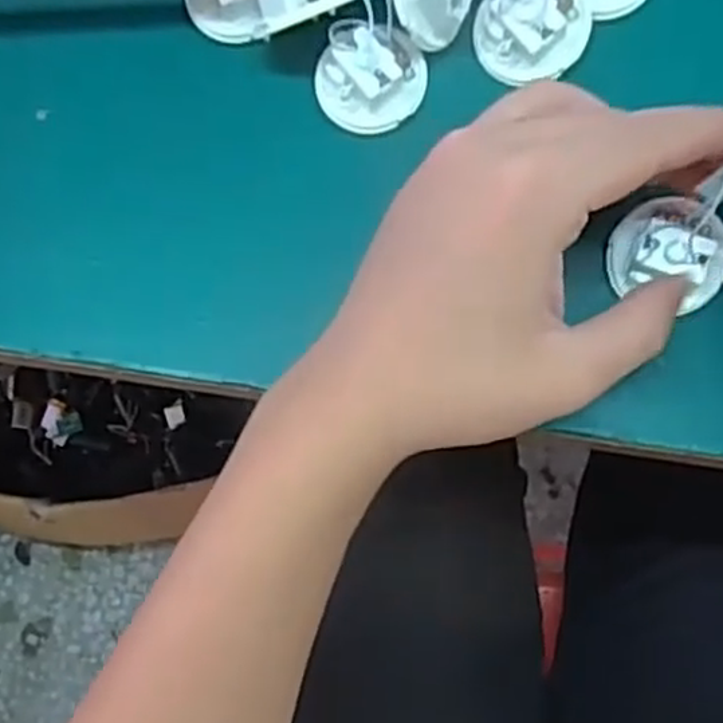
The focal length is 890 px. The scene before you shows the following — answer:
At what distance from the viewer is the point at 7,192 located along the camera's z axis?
349 mm

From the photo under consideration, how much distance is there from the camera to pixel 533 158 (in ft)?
0.824

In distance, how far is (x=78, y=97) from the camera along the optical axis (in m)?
0.351

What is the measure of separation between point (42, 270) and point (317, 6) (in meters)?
0.136

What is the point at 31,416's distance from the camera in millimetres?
878

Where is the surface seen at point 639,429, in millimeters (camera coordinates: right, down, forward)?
(94, 25, 314)

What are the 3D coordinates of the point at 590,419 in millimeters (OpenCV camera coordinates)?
(78, 22, 314)

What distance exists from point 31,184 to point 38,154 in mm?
11

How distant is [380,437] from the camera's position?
0.270 meters

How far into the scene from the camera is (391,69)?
1.085ft

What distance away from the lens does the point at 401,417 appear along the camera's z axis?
10.60 inches

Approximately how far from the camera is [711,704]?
44.6cm

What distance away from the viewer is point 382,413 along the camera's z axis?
0.879 feet

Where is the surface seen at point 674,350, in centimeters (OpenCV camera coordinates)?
(10.6, -0.1, 32.0)

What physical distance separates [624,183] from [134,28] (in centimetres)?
19.3
